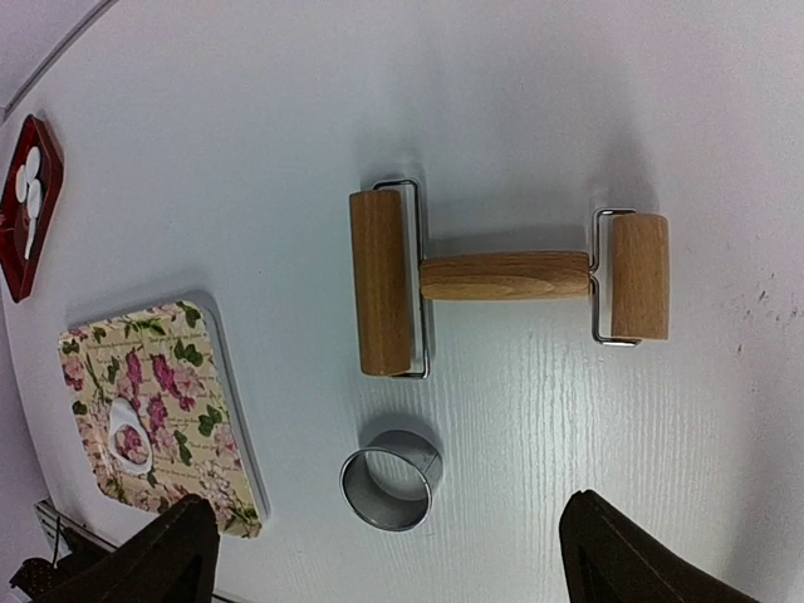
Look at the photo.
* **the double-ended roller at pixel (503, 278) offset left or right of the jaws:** 5.3 cm right
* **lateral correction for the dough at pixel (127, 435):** left
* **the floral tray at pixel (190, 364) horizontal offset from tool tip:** 17.4 cm left
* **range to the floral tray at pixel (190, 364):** 33.7 cm
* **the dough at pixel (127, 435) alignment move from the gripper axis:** 29.0 cm left, 21.7 cm down
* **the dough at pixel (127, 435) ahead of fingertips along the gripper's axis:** 22.8 cm
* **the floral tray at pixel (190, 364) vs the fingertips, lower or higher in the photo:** higher
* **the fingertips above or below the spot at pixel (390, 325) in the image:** below
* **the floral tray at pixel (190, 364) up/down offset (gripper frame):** 11.0 cm down
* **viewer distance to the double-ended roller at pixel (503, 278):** 21.2 cm
